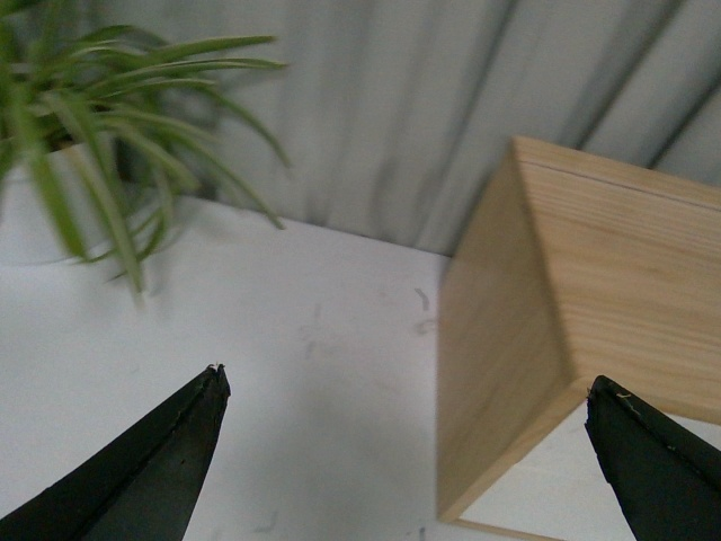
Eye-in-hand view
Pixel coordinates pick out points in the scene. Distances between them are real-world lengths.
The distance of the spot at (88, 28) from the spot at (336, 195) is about 294 mm.
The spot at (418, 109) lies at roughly 443 mm from the camera.
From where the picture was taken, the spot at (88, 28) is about 429 mm away.
